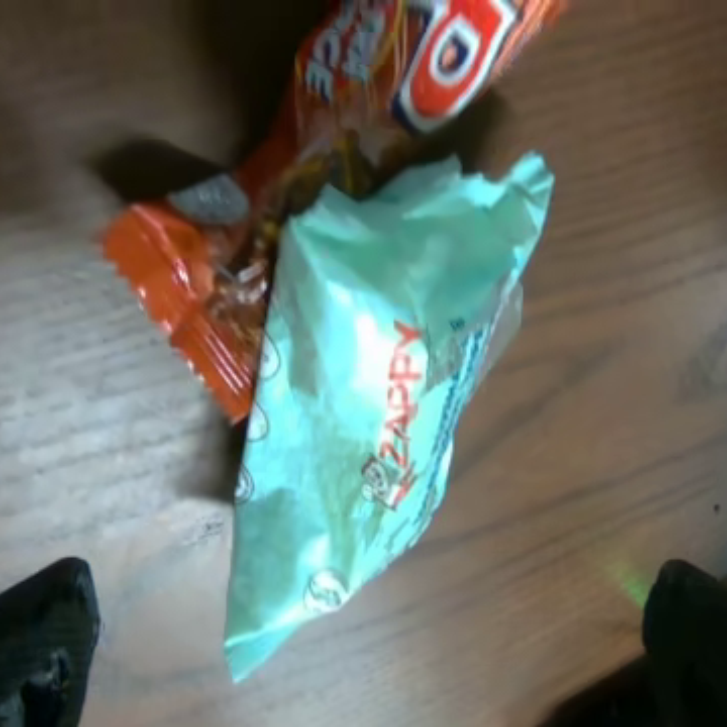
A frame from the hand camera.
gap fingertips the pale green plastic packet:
0.058m.
